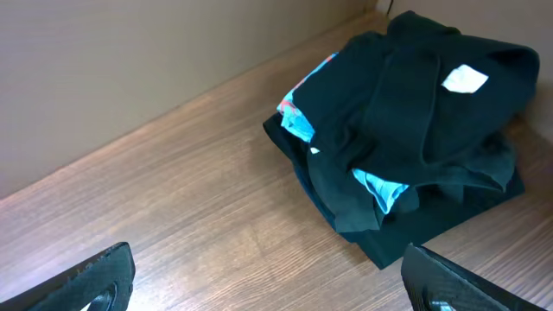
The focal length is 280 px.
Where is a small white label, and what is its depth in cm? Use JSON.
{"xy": [465, 80], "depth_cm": 26.7}
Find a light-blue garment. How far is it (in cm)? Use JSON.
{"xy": [386, 190], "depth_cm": 31.4}
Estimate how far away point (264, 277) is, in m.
0.406
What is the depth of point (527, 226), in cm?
40.2
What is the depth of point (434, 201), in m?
0.371
